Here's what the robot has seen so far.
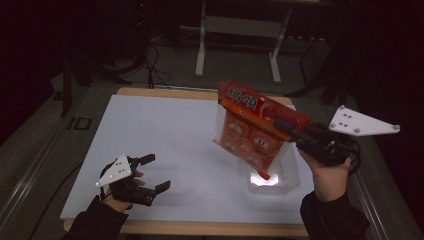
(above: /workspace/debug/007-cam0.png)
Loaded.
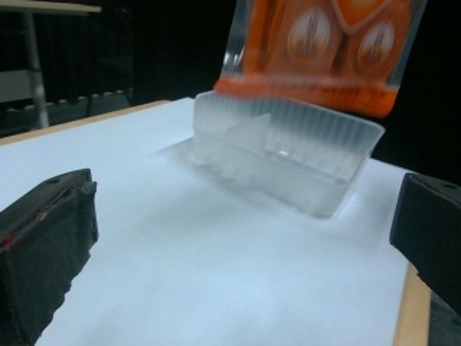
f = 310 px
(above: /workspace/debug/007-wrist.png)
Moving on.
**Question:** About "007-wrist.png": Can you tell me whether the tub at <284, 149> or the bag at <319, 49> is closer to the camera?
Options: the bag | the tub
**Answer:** the bag

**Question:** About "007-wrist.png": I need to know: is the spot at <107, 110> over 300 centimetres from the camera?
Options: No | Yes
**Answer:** No

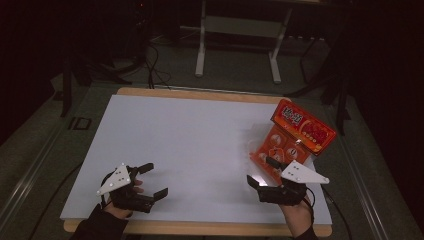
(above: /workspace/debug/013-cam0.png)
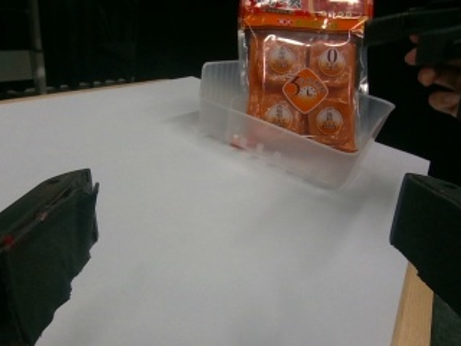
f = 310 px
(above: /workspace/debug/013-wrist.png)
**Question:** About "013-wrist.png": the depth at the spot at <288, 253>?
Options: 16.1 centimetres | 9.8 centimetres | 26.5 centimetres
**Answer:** 26.5 centimetres

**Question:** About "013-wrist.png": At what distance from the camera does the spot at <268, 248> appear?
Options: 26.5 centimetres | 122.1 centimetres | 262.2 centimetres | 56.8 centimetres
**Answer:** 26.5 centimetres

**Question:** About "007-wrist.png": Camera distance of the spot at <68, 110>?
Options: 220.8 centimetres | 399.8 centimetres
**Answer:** 220.8 centimetres

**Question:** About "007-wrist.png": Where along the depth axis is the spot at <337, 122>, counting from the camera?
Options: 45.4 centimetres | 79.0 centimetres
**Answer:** 45.4 centimetres

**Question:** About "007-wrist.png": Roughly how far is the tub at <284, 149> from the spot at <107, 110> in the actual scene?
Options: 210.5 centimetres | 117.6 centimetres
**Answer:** 210.5 centimetres

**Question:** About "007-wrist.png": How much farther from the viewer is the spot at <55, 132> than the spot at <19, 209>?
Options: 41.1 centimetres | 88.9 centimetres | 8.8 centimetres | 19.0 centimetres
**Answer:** 41.1 centimetres

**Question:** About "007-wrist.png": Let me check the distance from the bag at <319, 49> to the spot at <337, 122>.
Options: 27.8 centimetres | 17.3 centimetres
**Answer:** 17.3 centimetres

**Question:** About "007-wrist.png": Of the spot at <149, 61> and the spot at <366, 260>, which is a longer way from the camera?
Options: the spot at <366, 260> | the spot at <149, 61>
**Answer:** the spot at <149, 61>

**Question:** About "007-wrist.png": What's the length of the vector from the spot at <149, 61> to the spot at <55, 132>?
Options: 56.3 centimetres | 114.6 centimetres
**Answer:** 114.6 centimetres

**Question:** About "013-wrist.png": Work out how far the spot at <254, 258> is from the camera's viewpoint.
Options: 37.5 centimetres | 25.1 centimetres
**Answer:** 25.1 centimetres

